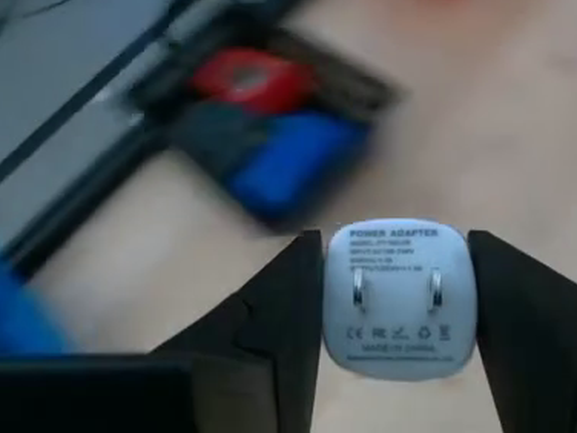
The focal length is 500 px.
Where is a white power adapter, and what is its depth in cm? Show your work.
Location: (398, 298)
Edge pixels: (399, 218), (399, 380)
Apparent span = 380 - 218 = 162 px
Real span ≈ 2.9 cm
Distance = focal length * real span / apparent span = 500 * 2.9 / 162 = 9.0 cm
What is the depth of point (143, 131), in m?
0.342
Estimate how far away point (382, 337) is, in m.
0.088
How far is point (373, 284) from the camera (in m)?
0.090
